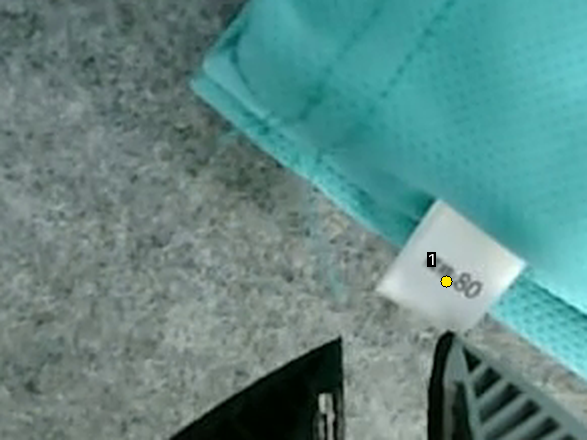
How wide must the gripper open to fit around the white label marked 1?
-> 1.5 cm
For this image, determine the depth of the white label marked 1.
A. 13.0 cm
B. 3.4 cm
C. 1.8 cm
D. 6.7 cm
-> A. 13.0 cm
